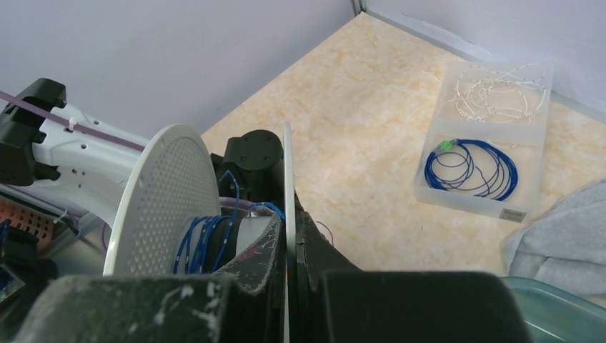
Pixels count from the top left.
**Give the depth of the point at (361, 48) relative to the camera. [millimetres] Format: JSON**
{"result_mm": 810}

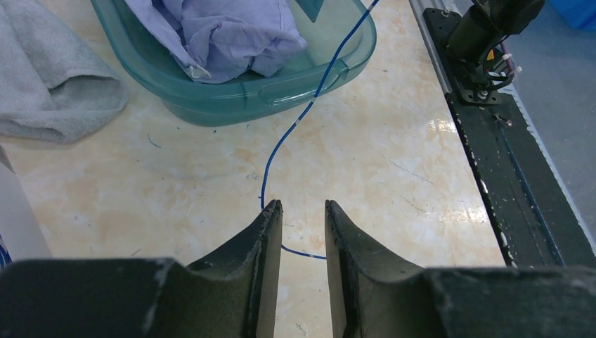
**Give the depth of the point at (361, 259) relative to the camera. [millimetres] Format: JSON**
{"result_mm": 81}

